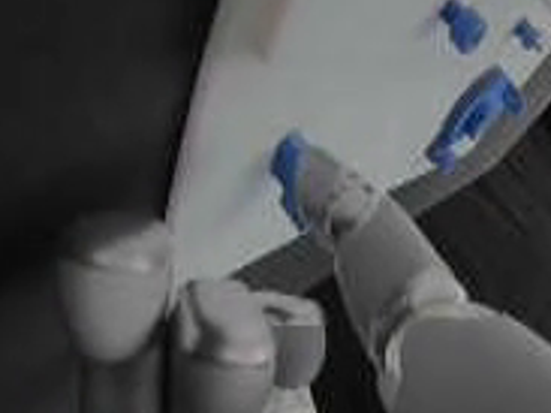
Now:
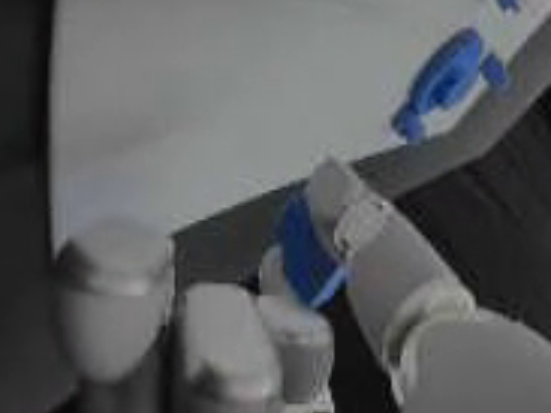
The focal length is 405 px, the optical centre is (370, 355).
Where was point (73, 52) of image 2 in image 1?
[216, 108]
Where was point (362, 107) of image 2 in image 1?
[406, 141]
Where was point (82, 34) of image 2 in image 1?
[226, 94]
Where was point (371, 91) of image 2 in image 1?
[415, 128]
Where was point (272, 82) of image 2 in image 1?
[347, 129]
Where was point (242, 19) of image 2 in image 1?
[337, 80]
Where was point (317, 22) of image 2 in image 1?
[387, 78]
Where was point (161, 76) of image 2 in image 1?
[272, 128]
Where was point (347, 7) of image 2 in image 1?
[410, 63]
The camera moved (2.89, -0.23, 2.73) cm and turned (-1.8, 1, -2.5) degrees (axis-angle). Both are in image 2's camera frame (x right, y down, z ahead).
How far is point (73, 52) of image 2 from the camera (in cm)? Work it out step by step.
Match in image 1: (216, 108)
Lens distortion: too large to triangulate
Depth by eye ≈ 7.2 cm
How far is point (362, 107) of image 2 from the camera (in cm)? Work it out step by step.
Match in image 1: (406, 141)
Lens distortion: too large to triangulate
Depth by eye ≈ 22.1 cm
